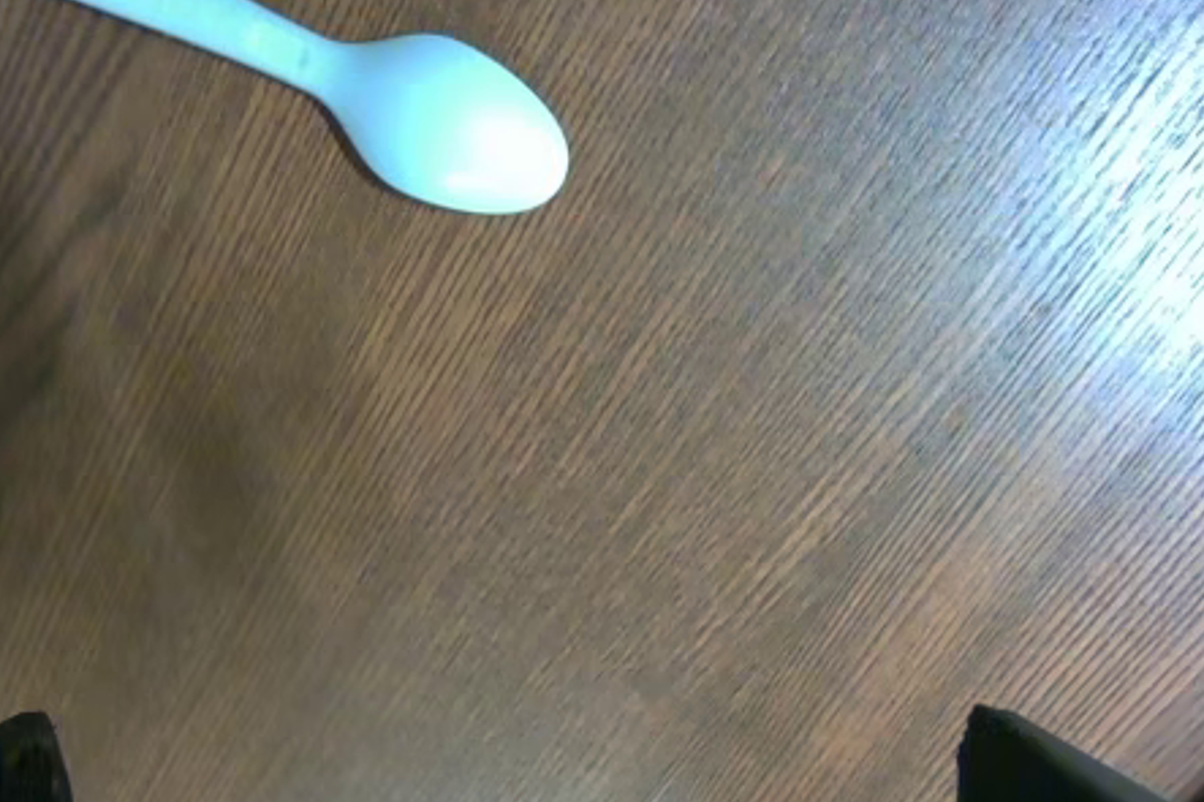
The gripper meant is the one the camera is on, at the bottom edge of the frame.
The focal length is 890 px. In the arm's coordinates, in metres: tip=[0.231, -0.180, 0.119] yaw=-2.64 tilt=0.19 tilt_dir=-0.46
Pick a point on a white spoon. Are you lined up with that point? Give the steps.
White spoon: pixel (452, 129)
Where the gripper would land: (550, 443)
Gap right in the picture ≈ -0.022 m
Gap up in the picture ≈ 0.074 m
Picture right, in the arm's axes = (cos(yaw), sin(yaw)) = (cos(-2.64), sin(-2.64)) = (-0.877, -0.481)
Picture up, in the arm's axes = (-sin(yaw), cos(yaw)) = (0.481, -0.877)
Move = gap right × picture right + gap up × picture up = -0.022 × (-0.877, -0.481) + 0.074 × (0.481, -0.877) = (0.055, -0.054) m
Target = tip + move = (0.231, -0.180) + (0.055, -0.054) = (0.286, -0.234) m
Length of the move = √(0.055² + (-0.054)²) = 0.077 m
Lined up (within 0.02 m)? 0.077 ≥ 0.02, so no
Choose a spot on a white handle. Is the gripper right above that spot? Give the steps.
White handle: pixel (180, 12)
Where the gripper would land: (550, 443)
Gap right in the picture ≈ -0.083 m
Gap up in the picture ≈ 0.099 m
Picture right, in the arm's axes = (cos(yaw), sin(yaw)) = (cos(-2.64), sin(-2.64)) = (-0.877, -0.481)
Picture up, in the arm's axes = (-sin(yaw), cos(yaw)) = (0.481, -0.877)
Move = gap right × picture right + gap up × picture up = -0.083 × (-0.877, -0.481) + 0.099 × (0.481, -0.877) = (0.120, -0.047) m
Target = tip + move = (0.231, -0.180) + (0.120, -0.047) = (0.351, -0.227) m
Length of the move = √(0.120² + (-0.047)²) = 0.129 m
Lined up (within 0.02 m)? 0.129 ≥ 0.02, so no
